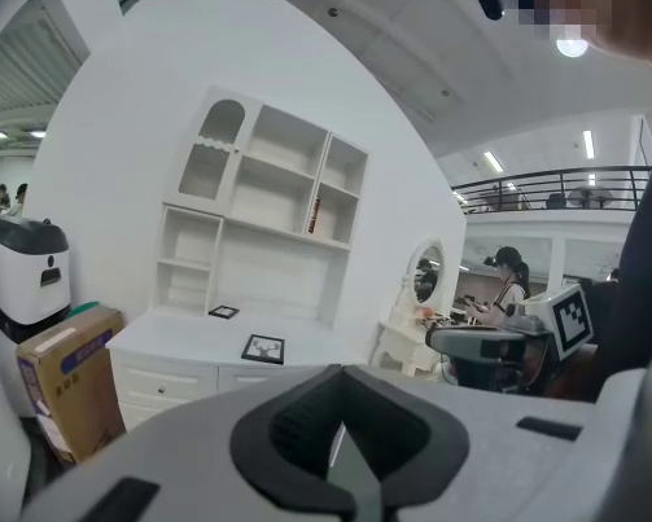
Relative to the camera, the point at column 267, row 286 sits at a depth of 1.22 meters.
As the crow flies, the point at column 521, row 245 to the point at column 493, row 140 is 2.49 meters.
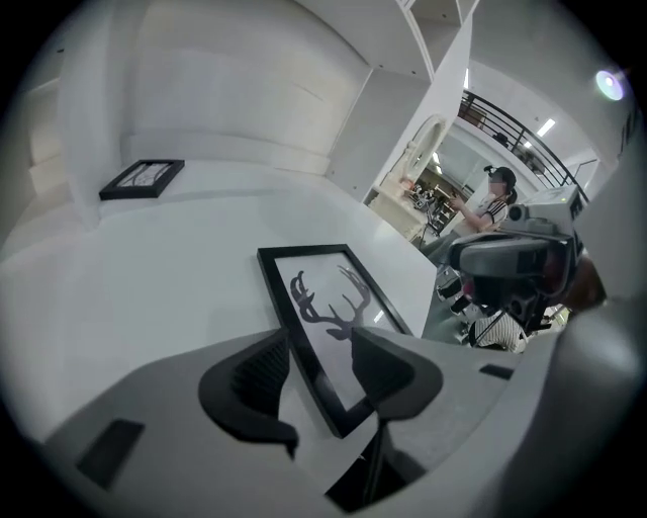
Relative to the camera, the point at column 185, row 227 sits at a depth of 0.16 meters.
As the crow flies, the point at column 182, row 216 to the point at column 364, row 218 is 0.43 meters.
